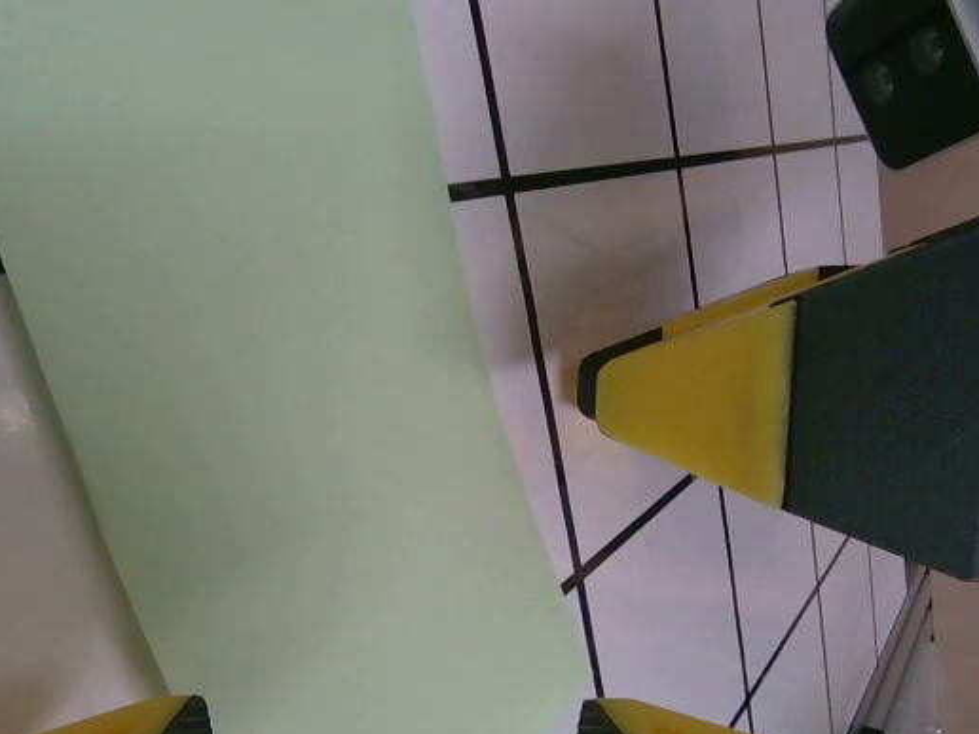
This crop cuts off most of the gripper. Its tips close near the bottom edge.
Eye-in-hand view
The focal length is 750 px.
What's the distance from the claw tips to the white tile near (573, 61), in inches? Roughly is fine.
7 inches
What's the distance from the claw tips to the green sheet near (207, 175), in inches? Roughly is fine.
3 inches
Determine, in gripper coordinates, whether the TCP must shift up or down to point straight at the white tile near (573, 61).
up
